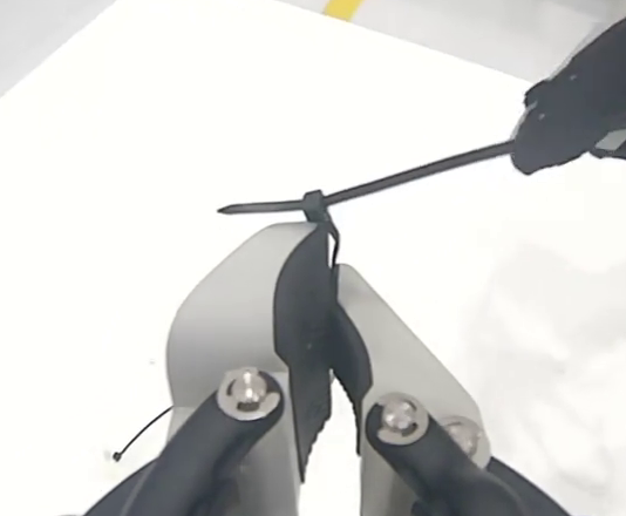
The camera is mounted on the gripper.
- I need to know: is pixel x=236, y=299 nearer the camera than pixel x=127, y=413 is?
1) Yes
2) No
- 1
- Pixel x=171, y=245 is how far from the camera?
1) 90 millimeters
2) 934 millimeters
3) 196 millimeters
4) 428 millimeters
- 4
- If you stretched a string from pixel x=171, y=245 straight to pixel x=26, y=265, how long would it be?
1) 311 millimeters
2) 60 millimeters
3) 179 millimeters
4) 103 millimeters
- 4
- How far do you reckon pixel x=558, y=242 is from pixel x=599, y=480?
1) 129 millimeters
2) 207 millimeters
3) 80 millimeters
- 2
